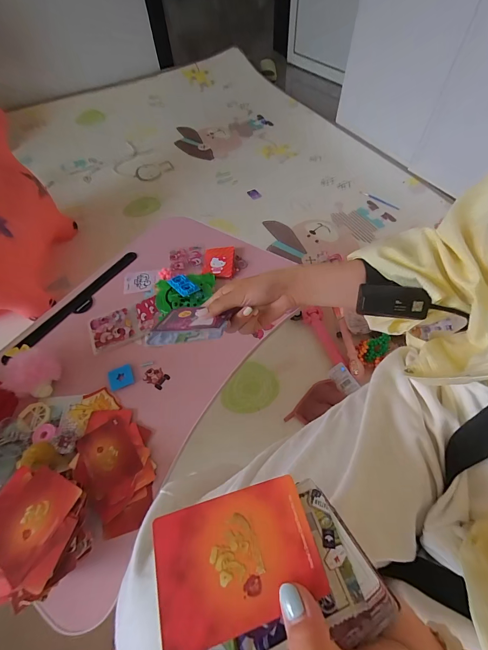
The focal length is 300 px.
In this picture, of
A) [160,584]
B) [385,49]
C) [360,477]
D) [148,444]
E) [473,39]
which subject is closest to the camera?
[160,584]

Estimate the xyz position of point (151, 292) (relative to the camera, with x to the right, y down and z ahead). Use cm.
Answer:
(-16.9, -6.2, 55.9)

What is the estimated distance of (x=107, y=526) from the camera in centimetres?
37.2

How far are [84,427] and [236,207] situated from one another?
34.20 inches

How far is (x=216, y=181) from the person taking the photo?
114.5cm

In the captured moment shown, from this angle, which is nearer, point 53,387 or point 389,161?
point 53,387

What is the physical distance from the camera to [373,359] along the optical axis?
0.71 metres

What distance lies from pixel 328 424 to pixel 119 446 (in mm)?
276

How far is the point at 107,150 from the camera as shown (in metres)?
1.64

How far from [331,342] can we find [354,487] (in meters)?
0.64

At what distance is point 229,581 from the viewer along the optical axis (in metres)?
0.16

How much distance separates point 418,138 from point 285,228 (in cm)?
56.5

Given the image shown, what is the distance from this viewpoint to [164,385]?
47.3 centimetres

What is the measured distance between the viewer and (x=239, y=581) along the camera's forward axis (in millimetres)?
162

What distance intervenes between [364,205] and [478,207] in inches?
32.39

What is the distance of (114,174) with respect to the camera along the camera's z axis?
3.976 feet

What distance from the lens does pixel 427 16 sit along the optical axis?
0.85 metres

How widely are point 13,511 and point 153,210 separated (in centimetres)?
97.9

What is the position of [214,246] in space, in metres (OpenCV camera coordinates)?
(-0.058, -0.164, 0.616)

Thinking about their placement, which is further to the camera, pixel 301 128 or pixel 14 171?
pixel 301 128

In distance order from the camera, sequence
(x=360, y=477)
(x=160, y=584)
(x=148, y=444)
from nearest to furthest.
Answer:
(x=160, y=584) → (x=360, y=477) → (x=148, y=444)

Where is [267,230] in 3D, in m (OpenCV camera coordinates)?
(0.081, -0.312, 0.980)

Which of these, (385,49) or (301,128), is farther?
(301,128)
